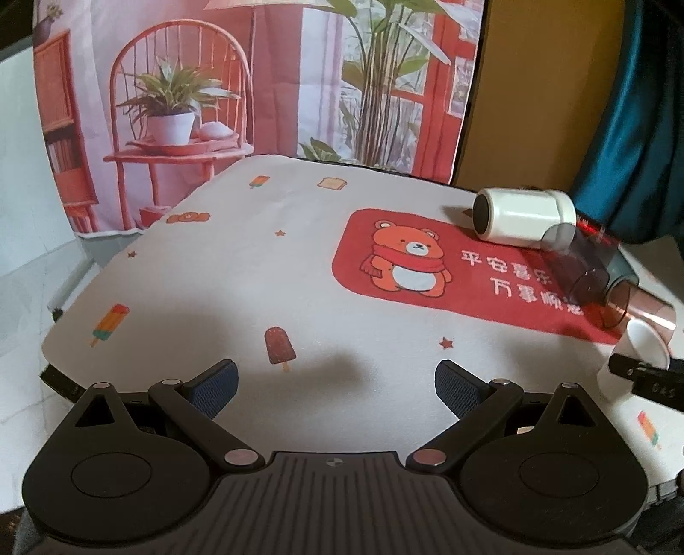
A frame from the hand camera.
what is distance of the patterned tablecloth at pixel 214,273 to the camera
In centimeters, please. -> 29.1 cm
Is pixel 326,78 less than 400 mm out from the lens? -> no
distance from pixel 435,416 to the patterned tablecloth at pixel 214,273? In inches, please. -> 9.1 in
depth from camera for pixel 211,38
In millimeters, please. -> 494 mm
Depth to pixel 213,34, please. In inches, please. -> 19.2 in
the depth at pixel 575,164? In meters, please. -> 0.460 m
